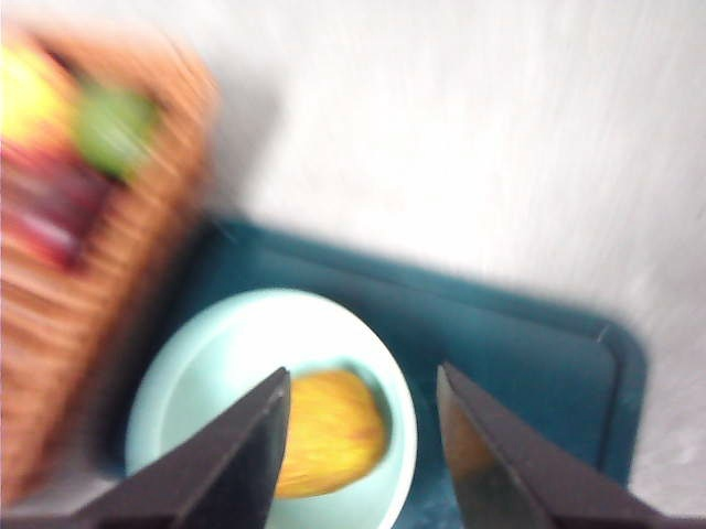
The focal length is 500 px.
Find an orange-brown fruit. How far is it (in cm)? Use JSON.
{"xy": [328, 430], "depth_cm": 21.7}
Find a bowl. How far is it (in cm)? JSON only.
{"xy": [222, 374], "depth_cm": 25.0}
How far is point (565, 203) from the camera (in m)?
0.274
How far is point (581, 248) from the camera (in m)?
0.263
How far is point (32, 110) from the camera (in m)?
0.283
